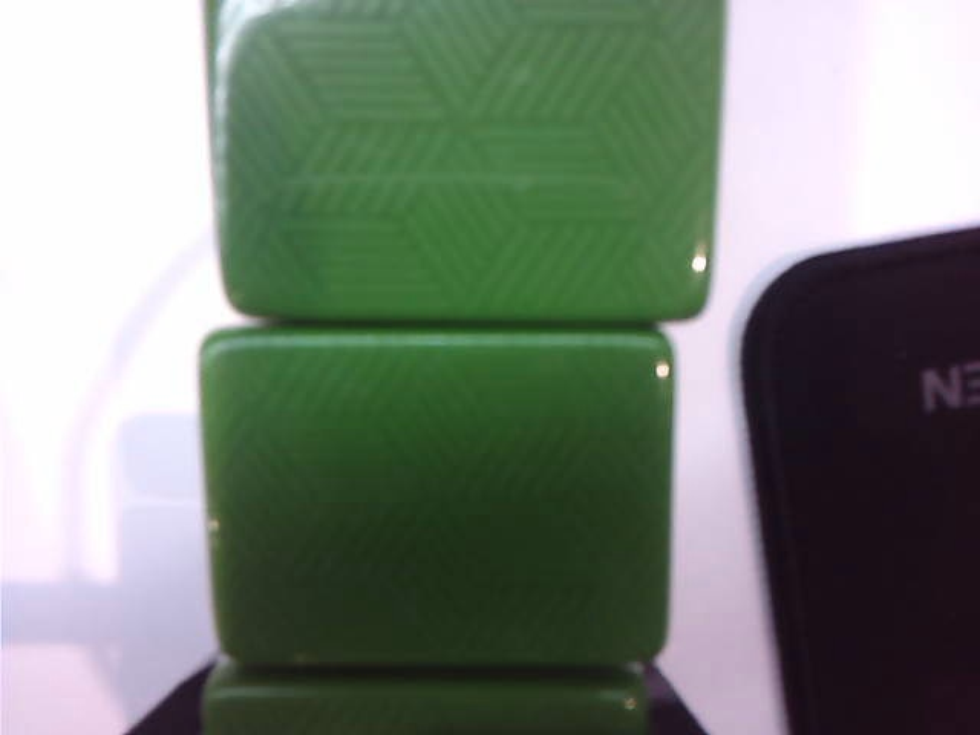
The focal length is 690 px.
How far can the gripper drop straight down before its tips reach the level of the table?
The drop is 18 mm.
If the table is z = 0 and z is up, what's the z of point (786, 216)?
It's 0 mm up.
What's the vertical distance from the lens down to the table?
The camera is at 106 mm.
